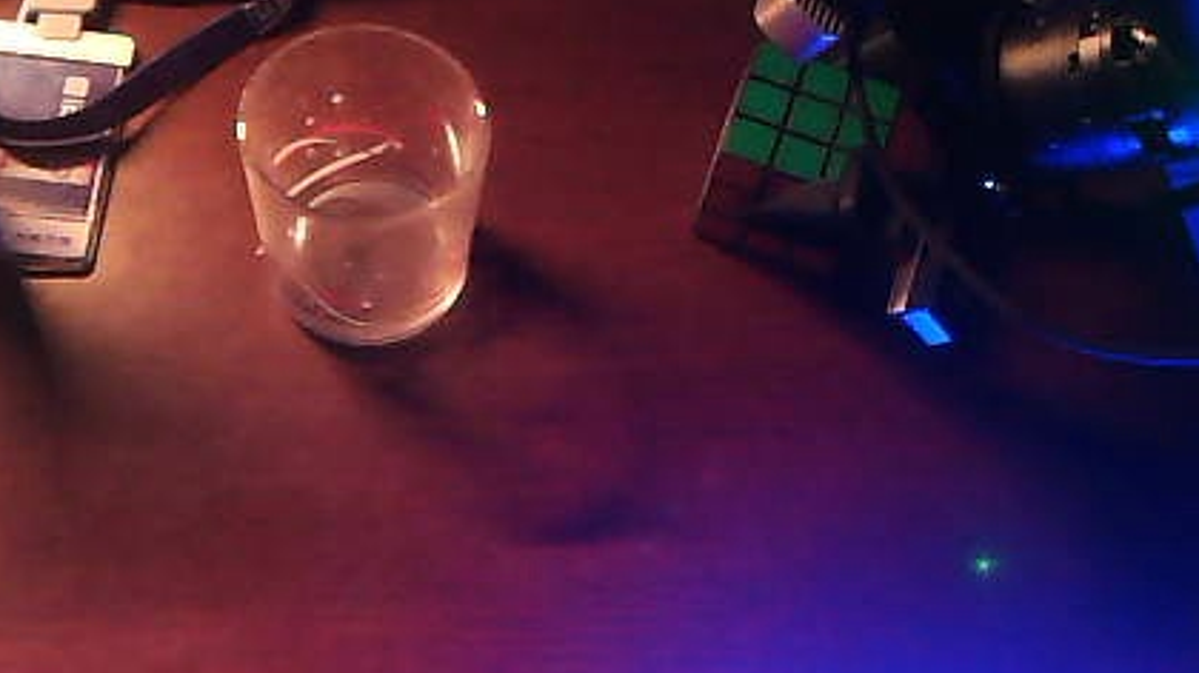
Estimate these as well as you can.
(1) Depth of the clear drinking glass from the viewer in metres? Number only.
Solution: 0.48
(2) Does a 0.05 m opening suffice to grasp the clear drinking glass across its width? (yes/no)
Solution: No.
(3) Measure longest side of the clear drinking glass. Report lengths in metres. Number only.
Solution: 0.11
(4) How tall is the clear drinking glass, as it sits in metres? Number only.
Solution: 0.09
